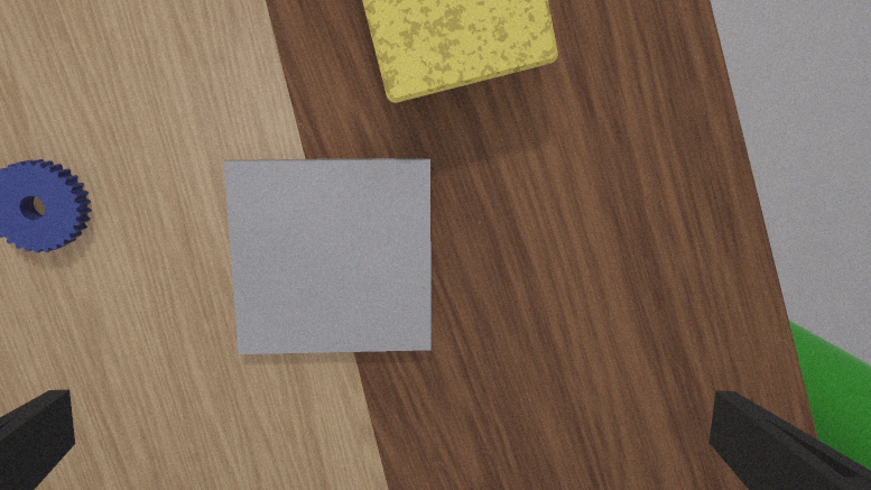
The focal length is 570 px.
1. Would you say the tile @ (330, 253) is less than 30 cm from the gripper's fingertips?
yes
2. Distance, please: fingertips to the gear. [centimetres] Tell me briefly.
25.1 cm from the fingertips.
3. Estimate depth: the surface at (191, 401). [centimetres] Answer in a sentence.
Its depth is about 29.9 cm.
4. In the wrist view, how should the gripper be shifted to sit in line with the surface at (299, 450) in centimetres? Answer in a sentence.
Move 5.5 cm to the left and 12.9 cm down.
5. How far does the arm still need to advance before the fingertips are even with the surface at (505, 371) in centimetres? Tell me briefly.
Something like 19.2 cm.
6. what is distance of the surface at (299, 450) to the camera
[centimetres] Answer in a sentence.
It's about 30.7 cm away.
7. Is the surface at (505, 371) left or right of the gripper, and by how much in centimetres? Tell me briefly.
From here, 5.6 cm to the right.
